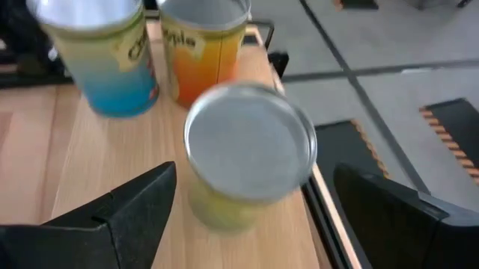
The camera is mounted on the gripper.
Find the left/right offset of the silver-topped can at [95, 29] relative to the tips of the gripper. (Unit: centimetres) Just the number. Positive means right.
-9.7
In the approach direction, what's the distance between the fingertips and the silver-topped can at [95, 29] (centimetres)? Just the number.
6.3
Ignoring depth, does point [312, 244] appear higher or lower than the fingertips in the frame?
lower
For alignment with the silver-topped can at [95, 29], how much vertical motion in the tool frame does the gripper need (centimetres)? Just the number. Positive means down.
-6.4
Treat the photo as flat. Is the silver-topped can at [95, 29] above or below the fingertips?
above
